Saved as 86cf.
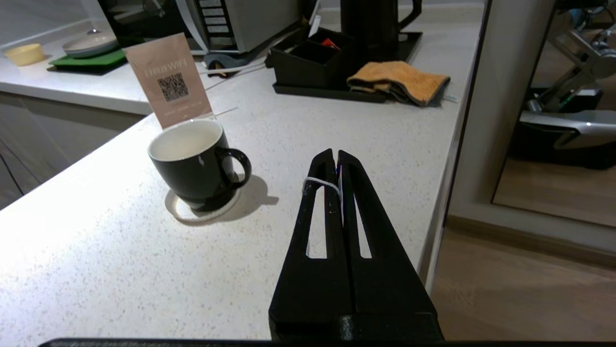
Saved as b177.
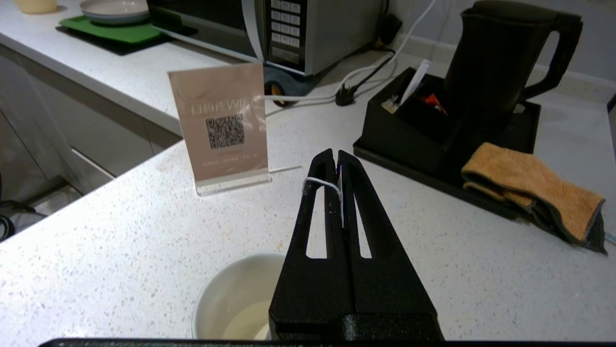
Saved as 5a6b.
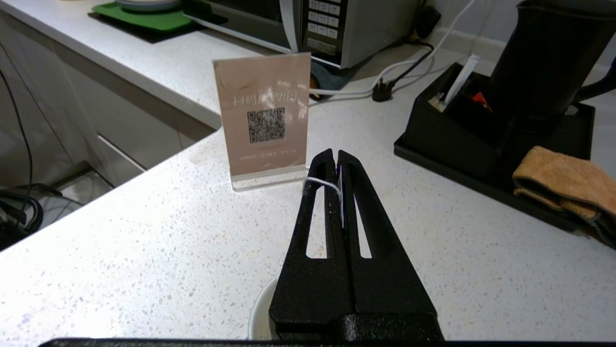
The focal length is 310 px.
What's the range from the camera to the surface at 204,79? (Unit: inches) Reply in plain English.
It's 24.0 inches away.

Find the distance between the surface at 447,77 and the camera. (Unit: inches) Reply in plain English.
The camera is 18.5 inches from the surface at 447,77.

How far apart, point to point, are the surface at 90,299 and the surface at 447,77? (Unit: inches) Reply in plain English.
approx 20.5 inches

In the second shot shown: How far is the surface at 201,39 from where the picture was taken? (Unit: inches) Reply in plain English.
The camera is 28.2 inches from the surface at 201,39.

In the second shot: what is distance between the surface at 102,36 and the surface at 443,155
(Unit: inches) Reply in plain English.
Roughly 32.9 inches.

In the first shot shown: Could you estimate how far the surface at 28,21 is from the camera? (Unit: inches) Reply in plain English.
Around 51.6 inches.

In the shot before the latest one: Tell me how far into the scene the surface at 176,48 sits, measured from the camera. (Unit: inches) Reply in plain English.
About 30.7 inches from the camera.

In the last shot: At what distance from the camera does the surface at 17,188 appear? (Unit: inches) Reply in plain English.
The camera is 44.7 inches from the surface at 17,188.

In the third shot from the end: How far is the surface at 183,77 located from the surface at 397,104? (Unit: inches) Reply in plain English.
The distance is about 15.2 inches.

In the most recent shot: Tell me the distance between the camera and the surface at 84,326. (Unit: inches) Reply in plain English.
The camera is 10.5 inches from the surface at 84,326.

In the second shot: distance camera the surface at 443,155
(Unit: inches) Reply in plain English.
That's 16.0 inches.

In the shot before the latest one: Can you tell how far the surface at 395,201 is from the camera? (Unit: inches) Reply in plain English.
Roughly 16.5 inches.

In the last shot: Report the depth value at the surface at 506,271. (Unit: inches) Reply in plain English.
I'd estimate 13.0 inches.

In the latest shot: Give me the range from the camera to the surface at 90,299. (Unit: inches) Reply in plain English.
Somewhere near 11.2 inches.

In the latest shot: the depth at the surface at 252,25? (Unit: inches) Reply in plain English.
Depth: 26.3 inches.

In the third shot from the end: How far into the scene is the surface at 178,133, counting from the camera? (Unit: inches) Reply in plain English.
The camera is 16.1 inches from the surface at 178,133.

